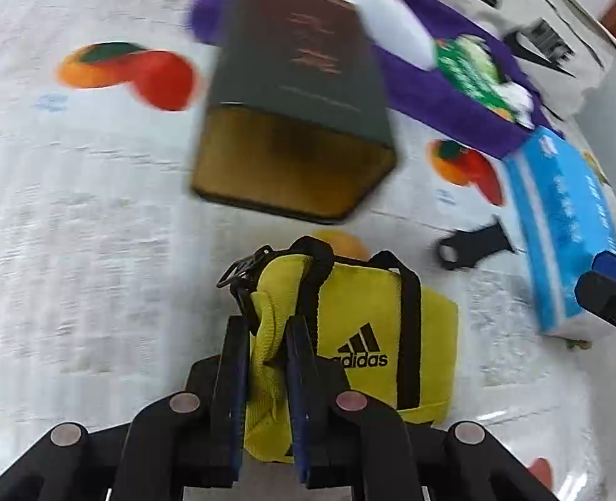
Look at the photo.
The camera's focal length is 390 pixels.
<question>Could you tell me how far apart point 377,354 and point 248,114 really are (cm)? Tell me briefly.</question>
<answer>The distance is about 9.9cm.</answer>
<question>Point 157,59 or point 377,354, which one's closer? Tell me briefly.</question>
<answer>It's point 377,354.</answer>
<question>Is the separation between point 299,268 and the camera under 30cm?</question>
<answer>yes</answer>
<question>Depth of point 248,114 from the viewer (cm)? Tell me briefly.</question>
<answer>Approximately 12.4cm.</answer>
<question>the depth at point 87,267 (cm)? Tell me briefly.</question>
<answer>Approximately 13.3cm.</answer>
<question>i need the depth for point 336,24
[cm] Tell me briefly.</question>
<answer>I'd say 17.0cm.</answer>
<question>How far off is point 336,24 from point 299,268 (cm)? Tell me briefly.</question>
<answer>It's about 12.7cm.</answer>
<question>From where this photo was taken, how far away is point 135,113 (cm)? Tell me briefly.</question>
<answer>The camera is 17.3cm from point 135,113.</answer>
